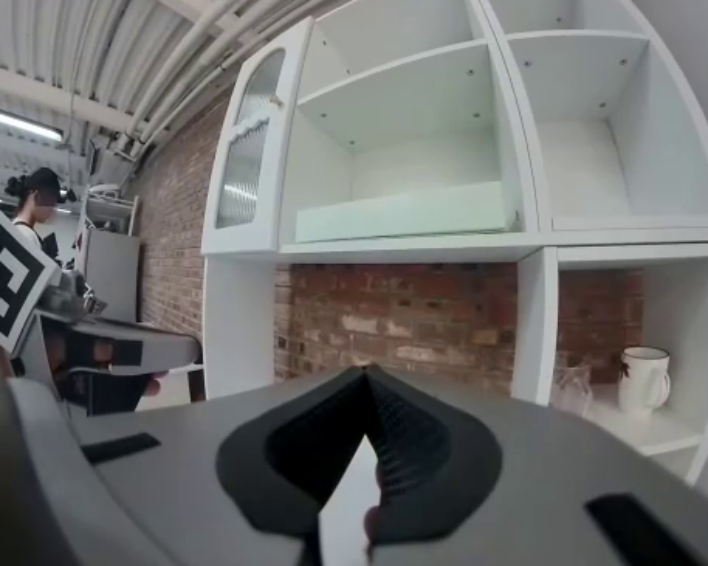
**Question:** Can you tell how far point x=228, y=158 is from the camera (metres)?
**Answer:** It's 0.525 metres away.

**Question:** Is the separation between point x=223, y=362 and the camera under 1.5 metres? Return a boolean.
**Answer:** true

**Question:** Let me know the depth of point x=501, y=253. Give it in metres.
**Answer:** I'd say 0.303 metres.

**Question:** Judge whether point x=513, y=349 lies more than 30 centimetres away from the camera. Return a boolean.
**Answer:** true

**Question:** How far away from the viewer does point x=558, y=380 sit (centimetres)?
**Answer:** Roughly 42.6 centimetres from the viewpoint.

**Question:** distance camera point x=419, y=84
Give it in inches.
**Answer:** It's 13.1 inches away.

